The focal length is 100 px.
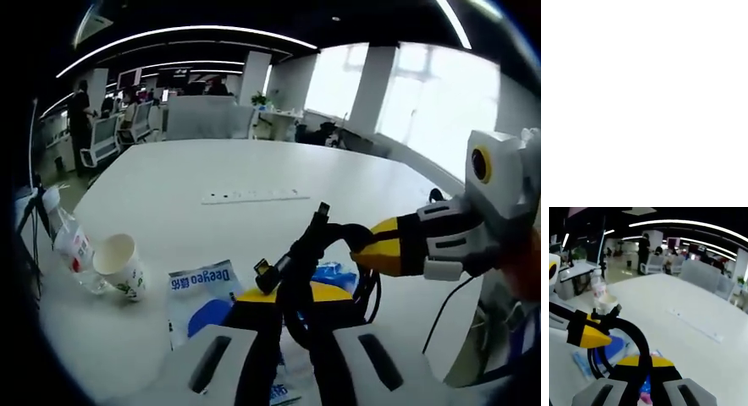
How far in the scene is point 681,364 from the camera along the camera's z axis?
0.24 metres

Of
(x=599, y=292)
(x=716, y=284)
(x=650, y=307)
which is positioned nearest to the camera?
(x=599, y=292)

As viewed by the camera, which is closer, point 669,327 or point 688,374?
point 688,374

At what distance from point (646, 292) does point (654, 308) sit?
0.17 meters

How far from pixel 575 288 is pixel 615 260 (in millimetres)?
3826

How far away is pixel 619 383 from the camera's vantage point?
4.9cm

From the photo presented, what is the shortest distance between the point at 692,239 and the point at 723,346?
5830 mm

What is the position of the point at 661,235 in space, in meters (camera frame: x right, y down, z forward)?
(0.741, -3.893, 4.307)

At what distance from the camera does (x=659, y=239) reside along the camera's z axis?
14.453 ft

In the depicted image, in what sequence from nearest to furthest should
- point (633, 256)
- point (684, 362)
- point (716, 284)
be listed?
1. point (684, 362)
2. point (716, 284)
3. point (633, 256)

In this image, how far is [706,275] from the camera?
0.97m

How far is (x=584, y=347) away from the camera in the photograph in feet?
0.33

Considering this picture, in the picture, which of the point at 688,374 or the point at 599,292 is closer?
the point at 688,374

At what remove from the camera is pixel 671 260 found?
8.227 ft

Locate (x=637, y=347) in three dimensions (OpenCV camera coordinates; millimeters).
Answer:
(-33, 122, 273)

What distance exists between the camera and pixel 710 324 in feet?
1.31

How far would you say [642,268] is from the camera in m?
2.62

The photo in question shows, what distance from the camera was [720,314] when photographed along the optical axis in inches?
18.96

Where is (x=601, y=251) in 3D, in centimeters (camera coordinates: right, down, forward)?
(-30.0, -36.6, 51.6)

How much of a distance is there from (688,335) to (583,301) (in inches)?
21.01

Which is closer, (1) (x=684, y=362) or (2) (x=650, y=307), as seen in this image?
(1) (x=684, y=362)

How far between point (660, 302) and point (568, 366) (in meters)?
0.49

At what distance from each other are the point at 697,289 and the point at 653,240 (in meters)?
4.86
